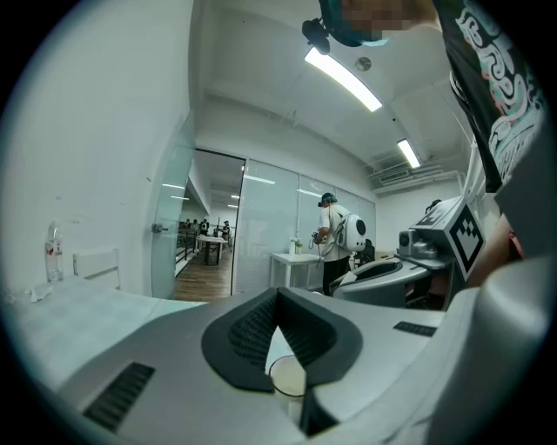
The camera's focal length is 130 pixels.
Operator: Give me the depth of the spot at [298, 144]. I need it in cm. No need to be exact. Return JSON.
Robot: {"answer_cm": 251}
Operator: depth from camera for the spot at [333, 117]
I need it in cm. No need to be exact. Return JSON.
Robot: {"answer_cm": 207}
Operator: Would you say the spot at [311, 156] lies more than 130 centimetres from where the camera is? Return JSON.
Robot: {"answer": true}
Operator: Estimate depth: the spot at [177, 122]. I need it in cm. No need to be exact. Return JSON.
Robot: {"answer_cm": 98}
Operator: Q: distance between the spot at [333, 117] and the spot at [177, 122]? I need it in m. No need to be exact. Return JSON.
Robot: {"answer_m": 2.61}
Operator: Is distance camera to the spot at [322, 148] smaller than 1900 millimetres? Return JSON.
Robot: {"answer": false}
